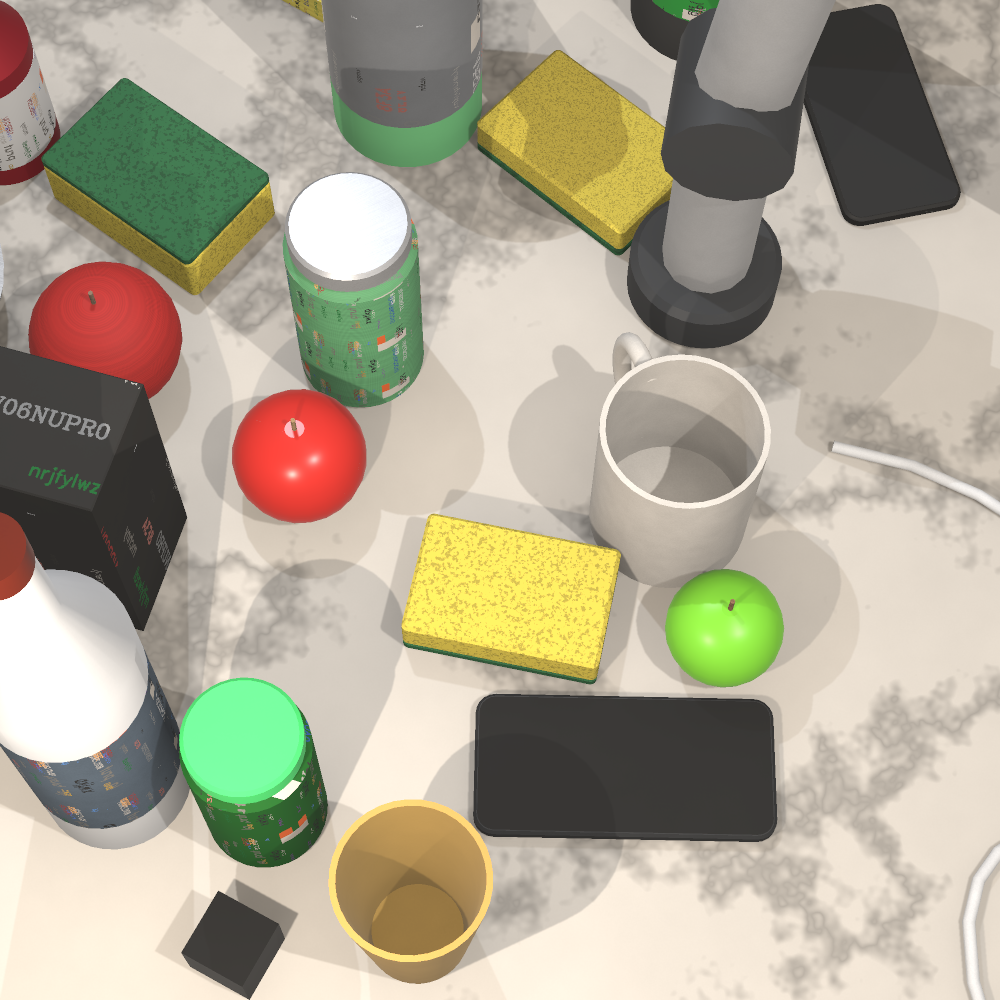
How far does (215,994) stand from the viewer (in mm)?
989

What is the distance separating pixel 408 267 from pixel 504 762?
25.5cm

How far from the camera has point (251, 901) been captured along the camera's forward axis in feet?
3.31

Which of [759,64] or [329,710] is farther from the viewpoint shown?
[329,710]

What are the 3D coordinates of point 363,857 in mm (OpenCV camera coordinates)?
(-63, 166, 943)

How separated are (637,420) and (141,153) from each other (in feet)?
1.05

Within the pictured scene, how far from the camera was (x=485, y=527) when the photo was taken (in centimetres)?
106.1

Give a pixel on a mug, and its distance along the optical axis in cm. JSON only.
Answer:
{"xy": [675, 457], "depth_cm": 110.5}

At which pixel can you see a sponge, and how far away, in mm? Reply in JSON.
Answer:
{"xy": [159, 185], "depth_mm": 1130}

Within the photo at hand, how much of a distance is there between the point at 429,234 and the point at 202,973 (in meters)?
0.43

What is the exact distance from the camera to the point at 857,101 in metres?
1.20

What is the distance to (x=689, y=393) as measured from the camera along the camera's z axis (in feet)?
3.44

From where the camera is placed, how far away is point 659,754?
1.03 m

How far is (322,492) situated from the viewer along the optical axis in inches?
41.19

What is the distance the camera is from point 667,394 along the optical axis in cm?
105.0

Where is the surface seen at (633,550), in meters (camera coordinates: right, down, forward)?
(0.069, 0.026, 1.047)

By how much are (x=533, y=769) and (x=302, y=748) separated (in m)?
0.16

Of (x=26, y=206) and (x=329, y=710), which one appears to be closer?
(x=329, y=710)

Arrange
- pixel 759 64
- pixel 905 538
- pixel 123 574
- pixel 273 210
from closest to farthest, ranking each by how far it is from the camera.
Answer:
pixel 759 64 → pixel 123 574 → pixel 905 538 → pixel 273 210
